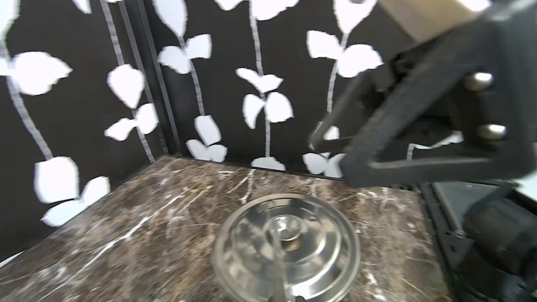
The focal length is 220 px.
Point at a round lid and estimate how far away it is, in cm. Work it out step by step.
Position in the image: (318, 239)
Endpoints: (213, 249), (360, 257)
Size in the image = sqrt((360 - 213)**2 + (257 - 249)**2) = 147 px
True size ~ 25.4 cm
Distance = focal length * true size / size in the image = 220 * 25.4 / 147 = 38.0 cm
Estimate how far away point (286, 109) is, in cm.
60.9
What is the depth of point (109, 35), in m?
0.526
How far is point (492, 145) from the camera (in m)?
0.089
